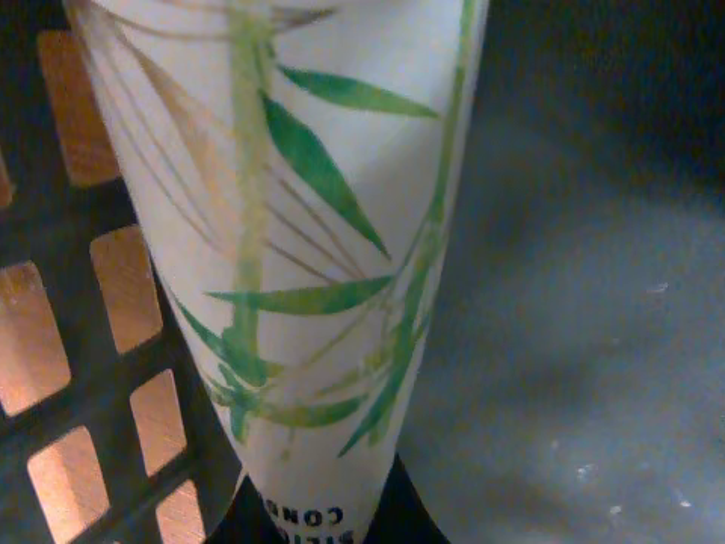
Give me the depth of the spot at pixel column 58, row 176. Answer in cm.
8.3

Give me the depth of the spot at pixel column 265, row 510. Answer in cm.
6.3

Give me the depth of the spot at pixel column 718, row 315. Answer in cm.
8.1

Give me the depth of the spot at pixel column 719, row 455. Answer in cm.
9.0

